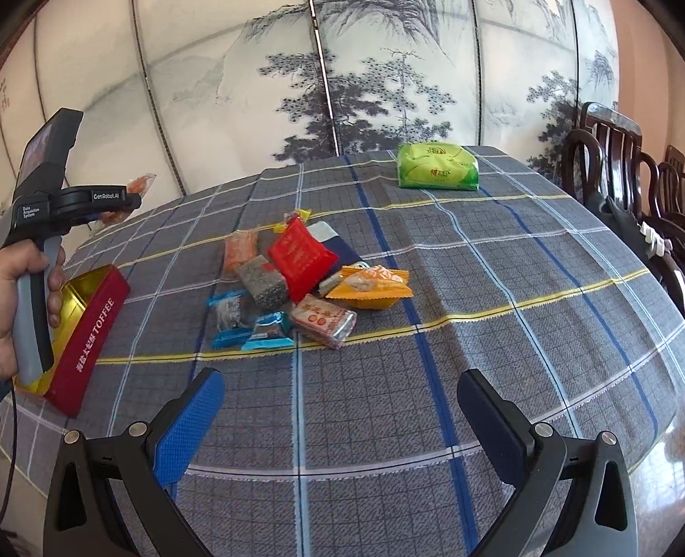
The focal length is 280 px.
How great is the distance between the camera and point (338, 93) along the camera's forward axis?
0.622m

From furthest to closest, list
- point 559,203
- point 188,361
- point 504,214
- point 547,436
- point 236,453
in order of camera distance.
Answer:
point 559,203, point 504,214, point 188,361, point 236,453, point 547,436

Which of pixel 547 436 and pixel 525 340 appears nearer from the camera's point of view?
pixel 547 436

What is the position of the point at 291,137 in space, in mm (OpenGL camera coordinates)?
(-142, 396, -694)

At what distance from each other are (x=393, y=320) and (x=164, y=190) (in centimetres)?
85.9

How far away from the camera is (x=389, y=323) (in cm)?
23.8

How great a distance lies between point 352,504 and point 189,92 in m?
0.897

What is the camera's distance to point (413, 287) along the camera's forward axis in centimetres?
26.5

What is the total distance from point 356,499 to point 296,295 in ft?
0.634

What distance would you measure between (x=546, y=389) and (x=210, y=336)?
1.027 feet

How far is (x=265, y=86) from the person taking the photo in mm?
584

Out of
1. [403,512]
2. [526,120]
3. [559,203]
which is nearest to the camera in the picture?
[403,512]

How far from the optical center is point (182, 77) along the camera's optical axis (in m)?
0.515

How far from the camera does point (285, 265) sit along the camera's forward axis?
29.4cm

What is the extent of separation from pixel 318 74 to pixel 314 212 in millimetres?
469

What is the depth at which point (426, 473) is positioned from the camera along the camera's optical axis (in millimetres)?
141

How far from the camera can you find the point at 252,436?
17.4 centimetres

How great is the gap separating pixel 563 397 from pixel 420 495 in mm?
137

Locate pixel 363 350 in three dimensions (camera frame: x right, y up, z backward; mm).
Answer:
(17, -59, -222)

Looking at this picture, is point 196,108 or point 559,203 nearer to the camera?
point 559,203

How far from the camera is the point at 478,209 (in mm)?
351

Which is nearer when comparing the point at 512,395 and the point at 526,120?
the point at 512,395

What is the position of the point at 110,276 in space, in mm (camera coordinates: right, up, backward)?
(-342, 8, -299)
